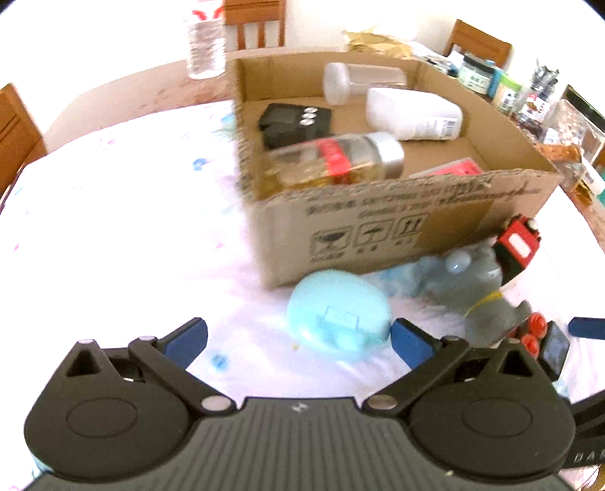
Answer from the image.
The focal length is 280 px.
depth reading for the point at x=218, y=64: 37.0 centimetres
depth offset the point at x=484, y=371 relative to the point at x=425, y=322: -10.0 centimetres
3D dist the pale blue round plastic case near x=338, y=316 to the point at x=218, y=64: 44.2 centimetres
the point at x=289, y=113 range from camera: 25.4 centimetres
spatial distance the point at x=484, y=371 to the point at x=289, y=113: 26.4 centimetres
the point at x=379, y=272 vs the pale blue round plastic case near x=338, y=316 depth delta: 4.9 centimetres
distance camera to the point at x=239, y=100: 17.8 centimetres
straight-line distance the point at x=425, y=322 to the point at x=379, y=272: 4.6 centimetres
